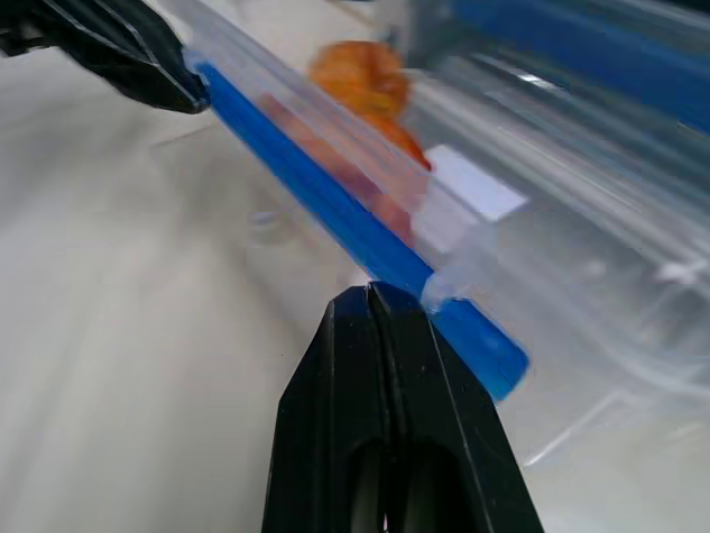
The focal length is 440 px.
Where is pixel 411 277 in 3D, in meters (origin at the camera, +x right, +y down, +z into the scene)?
(0.013, 0.003, 0.104)

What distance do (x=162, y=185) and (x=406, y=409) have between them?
219 millimetres

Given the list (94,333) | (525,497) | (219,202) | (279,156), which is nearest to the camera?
(525,497)

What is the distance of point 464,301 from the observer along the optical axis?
0.100 metres

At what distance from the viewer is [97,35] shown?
13.2cm

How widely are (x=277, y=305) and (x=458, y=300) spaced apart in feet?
0.340

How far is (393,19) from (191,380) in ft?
0.715

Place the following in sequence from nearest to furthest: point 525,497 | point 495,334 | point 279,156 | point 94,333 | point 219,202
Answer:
point 525,497, point 495,334, point 279,156, point 94,333, point 219,202

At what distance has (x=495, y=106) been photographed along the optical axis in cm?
25.2

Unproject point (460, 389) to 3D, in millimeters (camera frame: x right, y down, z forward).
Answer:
(15, 18, 64)

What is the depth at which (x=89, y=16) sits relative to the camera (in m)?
0.131

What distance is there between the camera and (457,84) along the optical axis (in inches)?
10.35

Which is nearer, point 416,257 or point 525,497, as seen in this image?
point 525,497

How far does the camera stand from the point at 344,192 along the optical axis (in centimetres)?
12.5

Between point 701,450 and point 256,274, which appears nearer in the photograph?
point 701,450

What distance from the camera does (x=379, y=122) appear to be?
0.613 feet

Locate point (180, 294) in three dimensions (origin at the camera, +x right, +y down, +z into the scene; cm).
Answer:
(-7.6, 1.2, 19.1)

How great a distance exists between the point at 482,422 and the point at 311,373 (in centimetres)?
2.6

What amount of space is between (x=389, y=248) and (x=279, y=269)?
100mm

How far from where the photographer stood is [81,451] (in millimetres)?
148

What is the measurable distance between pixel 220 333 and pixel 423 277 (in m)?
0.106

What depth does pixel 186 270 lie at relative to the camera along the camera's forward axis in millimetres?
200

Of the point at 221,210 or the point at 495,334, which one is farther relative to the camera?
the point at 221,210
